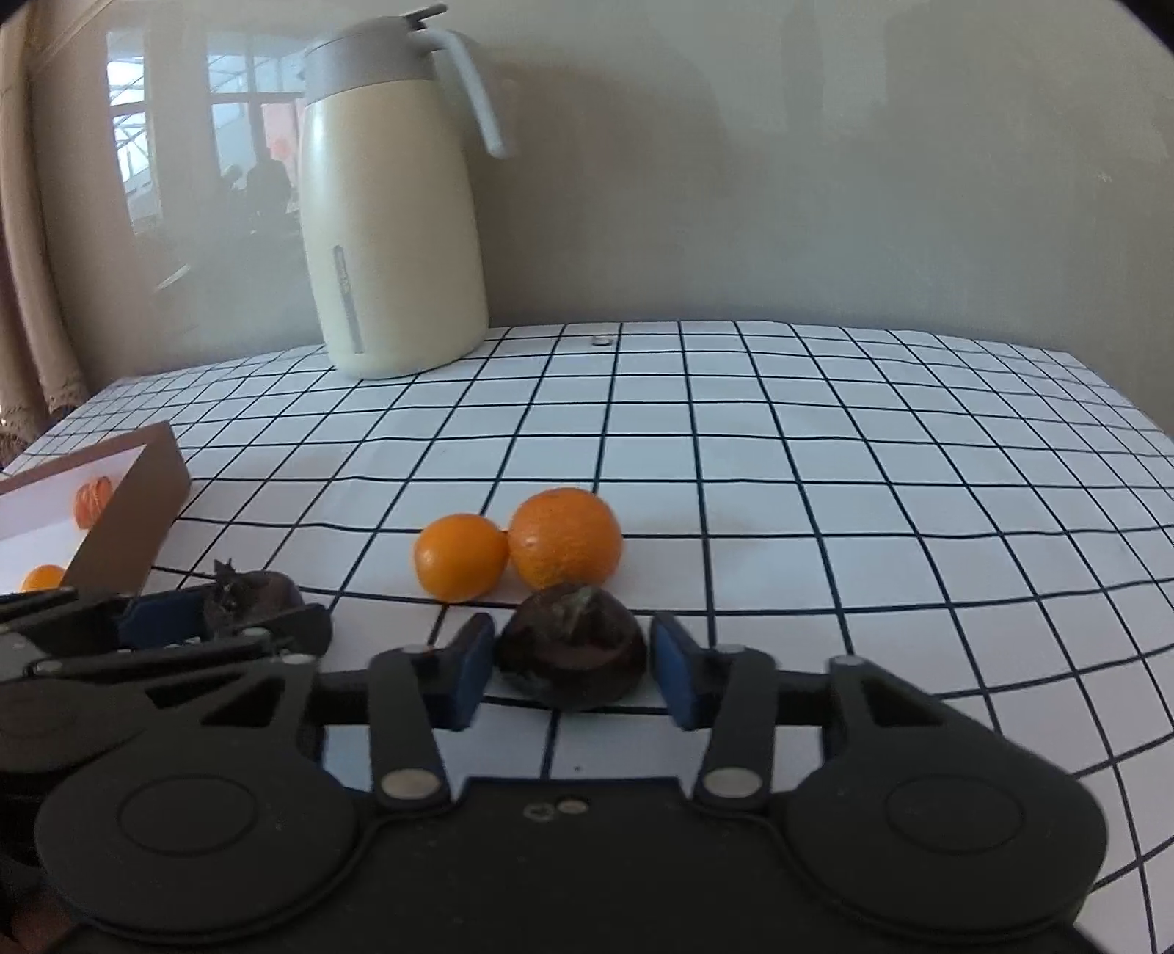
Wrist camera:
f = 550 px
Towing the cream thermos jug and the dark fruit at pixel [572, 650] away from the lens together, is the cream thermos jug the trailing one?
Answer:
no
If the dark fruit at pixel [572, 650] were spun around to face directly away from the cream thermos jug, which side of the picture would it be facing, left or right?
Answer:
right
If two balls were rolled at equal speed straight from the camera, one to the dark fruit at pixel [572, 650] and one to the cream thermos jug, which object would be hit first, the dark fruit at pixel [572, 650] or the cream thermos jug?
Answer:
the dark fruit
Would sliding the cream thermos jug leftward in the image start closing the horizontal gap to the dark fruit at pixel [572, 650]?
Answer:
no
